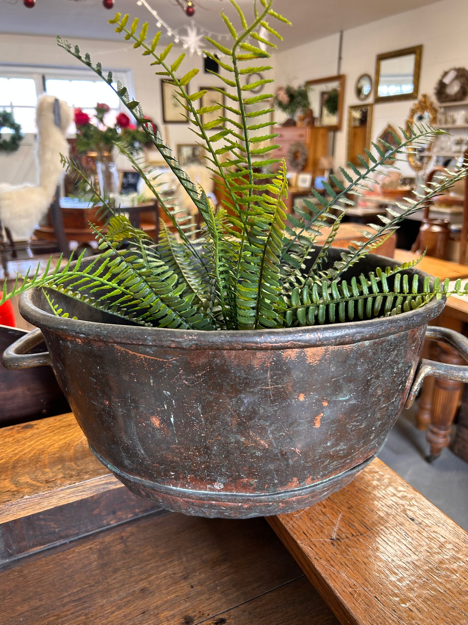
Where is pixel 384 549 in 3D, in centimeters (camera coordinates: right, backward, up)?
(18, -55, -28)

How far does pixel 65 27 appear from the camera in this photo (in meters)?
5.19

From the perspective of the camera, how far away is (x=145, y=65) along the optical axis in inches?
240

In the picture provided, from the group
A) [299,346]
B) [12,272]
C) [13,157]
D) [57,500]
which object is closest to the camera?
[299,346]

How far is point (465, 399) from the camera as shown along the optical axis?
150cm

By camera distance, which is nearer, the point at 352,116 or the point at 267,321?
the point at 267,321

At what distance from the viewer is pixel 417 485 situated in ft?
4.62

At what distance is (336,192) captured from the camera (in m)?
0.50

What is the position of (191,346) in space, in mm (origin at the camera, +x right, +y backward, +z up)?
(-30, -326, -24)

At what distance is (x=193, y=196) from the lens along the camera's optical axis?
16.0 inches

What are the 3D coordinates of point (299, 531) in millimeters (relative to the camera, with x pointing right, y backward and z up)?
(81, -576, -273)

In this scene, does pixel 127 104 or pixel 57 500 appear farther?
pixel 57 500

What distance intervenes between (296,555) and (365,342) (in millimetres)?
354

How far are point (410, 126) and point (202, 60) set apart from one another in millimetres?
7001

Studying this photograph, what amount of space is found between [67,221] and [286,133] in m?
3.57

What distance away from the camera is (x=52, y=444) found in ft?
2.31

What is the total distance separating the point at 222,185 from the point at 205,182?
414 cm

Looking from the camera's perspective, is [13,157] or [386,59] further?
[13,157]

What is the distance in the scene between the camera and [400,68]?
4.76m

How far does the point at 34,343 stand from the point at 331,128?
5.89 m

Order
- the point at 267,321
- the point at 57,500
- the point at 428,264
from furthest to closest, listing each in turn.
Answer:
the point at 428,264 > the point at 57,500 > the point at 267,321

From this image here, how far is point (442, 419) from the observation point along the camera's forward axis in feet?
4.84

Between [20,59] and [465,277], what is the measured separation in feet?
20.0
